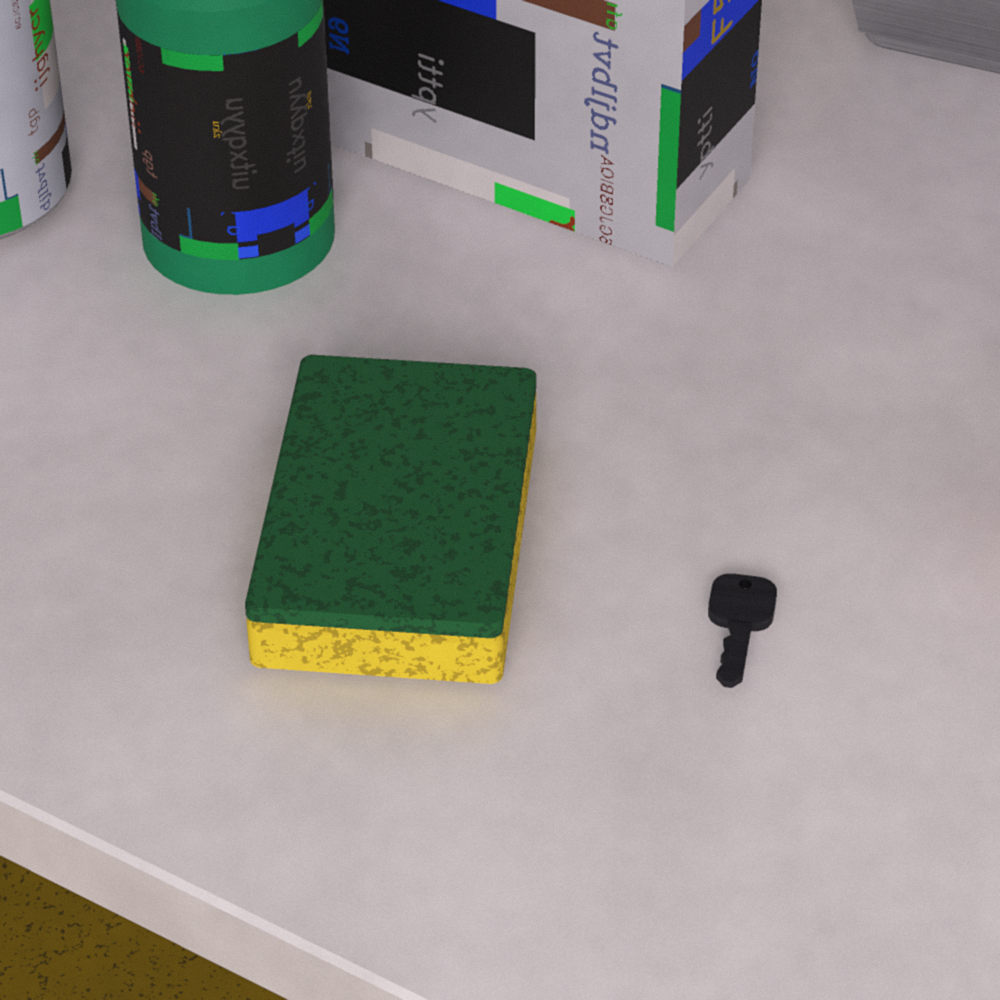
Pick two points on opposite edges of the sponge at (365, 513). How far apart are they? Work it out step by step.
Real size ≈ 7.6 cm
Edges: (268, 500), (521, 535)
Size in the image = √((521 - 268)² + (535 - 500)²) = 255 px
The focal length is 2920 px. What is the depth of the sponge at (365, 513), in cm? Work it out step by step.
Depth = focal length × real size / size in the image = 2920 × 7.6 / 255 = 87.0 cm
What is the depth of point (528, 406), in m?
0.90
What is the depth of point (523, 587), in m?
0.88
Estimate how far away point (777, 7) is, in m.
1.11
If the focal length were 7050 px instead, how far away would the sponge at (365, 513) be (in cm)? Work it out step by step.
Depth = focal length × real size / size in the image = 7050 × 7.6 / 255 = 210.1 cm
